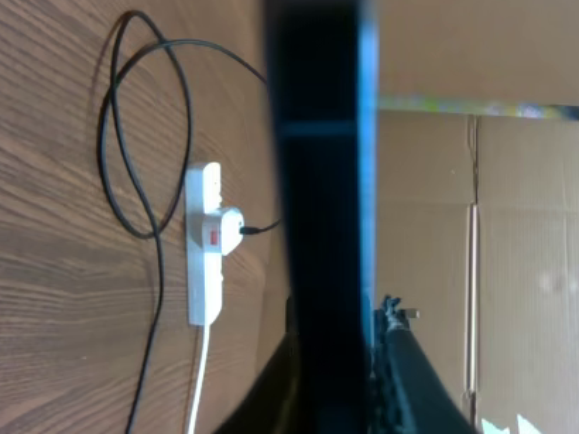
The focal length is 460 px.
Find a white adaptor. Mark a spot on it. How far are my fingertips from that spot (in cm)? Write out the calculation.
Where the fingertips would meet: at (331, 342), depth ≈ 9.5 cm
White adaptor: at (213, 221), depth ≈ 53.3 cm
Ahead = object depth - fingertip depth = 53.3 - 9.5 = 43.8 cm
Right of the fingertips ≈ -14.0 cm
Down from the fingertips ≈ 1.4 cm
Distance = √(ahead² + right² + down²) = √(43.8² + (-14.0)² + 1.4²) = 46.0 cm
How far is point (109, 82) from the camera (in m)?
0.375
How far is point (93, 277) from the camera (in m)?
0.370
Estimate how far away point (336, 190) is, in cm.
5.3
